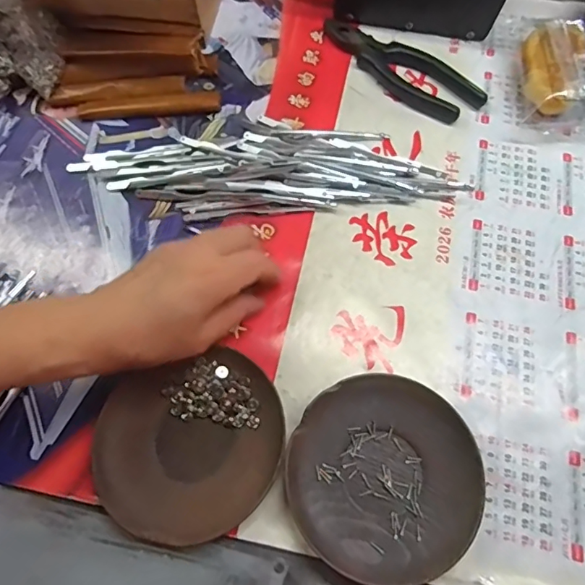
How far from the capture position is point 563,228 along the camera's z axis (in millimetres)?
387

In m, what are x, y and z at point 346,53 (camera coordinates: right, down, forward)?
(0.053, -0.232, 0.459)

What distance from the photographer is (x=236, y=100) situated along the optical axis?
0.443 metres

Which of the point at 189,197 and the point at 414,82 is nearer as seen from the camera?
the point at 189,197

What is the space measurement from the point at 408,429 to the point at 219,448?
0.123 metres

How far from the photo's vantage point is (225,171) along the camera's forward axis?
1.306 feet

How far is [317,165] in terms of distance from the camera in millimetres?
401

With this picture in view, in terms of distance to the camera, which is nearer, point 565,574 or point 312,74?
point 565,574

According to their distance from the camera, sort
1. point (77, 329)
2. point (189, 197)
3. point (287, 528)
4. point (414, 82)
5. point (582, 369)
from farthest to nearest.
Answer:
point (414, 82) > point (189, 197) > point (582, 369) > point (287, 528) > point (77, 329)

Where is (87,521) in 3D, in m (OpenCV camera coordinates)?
(-0.122, 0.136, 0.309)

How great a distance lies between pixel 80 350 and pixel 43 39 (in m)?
0.318

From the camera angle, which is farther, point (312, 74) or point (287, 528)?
point (312, 74)

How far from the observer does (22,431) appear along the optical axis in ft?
1.112

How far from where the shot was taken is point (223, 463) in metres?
0.318

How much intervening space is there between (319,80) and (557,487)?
0.382m

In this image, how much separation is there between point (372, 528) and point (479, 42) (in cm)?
44.2

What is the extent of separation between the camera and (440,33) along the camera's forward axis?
0.466 m

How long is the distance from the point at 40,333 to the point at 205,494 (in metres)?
0.135

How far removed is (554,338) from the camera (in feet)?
1.158

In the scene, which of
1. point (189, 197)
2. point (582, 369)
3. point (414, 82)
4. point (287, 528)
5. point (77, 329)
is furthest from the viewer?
point (414, 82)

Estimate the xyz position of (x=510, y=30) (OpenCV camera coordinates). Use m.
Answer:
(0.218, -0.263, 0.468)

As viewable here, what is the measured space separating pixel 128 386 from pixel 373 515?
0.177 meters

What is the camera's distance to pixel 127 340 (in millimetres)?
284
